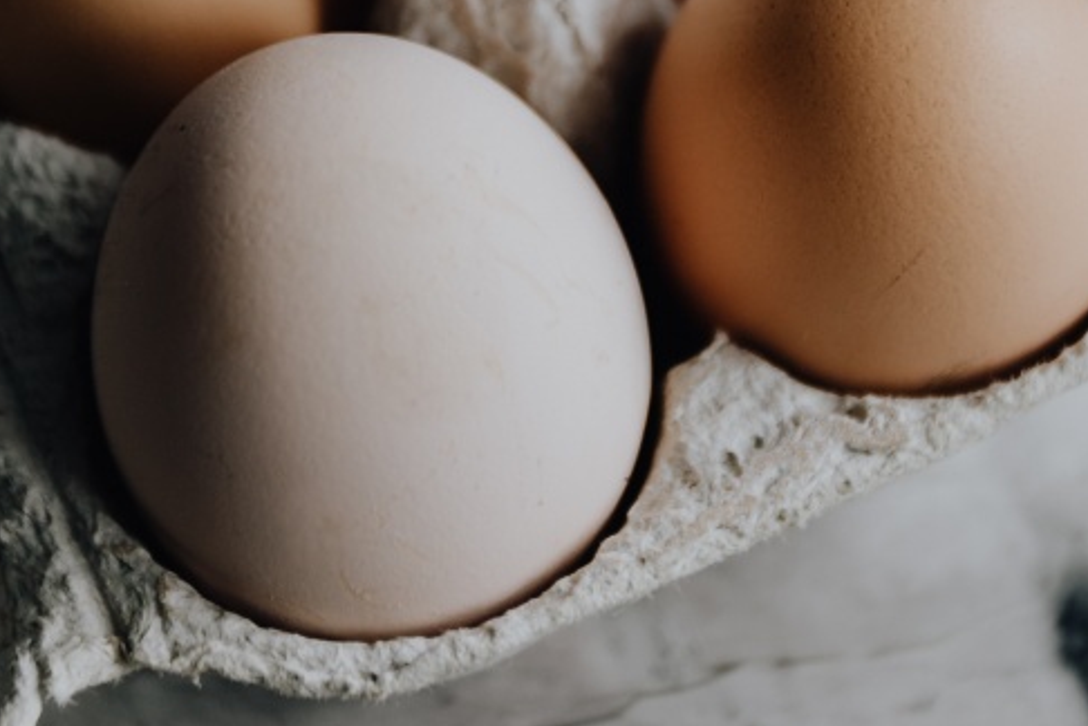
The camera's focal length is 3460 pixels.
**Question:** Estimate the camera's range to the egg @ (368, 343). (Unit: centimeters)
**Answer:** 29.3 cm

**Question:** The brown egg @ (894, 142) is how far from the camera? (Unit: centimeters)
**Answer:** 30.5 cm

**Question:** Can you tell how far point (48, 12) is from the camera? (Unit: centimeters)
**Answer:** 32.5 cm

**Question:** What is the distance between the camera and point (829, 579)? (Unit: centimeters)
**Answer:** 34.7 cm

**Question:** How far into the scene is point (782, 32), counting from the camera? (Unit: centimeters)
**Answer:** 31.1 cm

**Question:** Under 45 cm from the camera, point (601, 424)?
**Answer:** Yes

